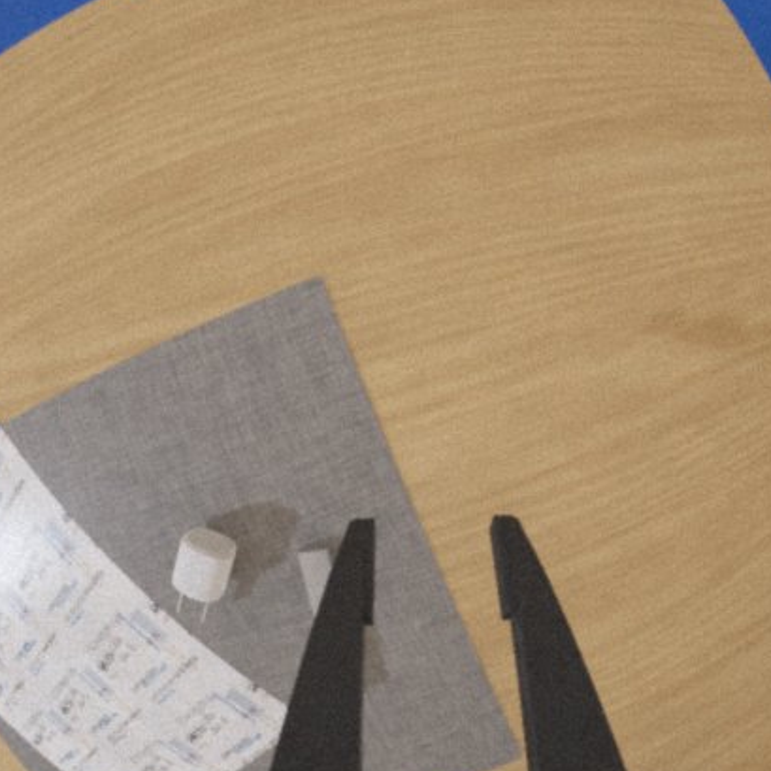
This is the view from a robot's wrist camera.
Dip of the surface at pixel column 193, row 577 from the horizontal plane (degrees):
1
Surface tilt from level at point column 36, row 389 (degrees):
0
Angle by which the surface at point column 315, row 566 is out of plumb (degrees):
90
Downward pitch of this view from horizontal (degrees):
87
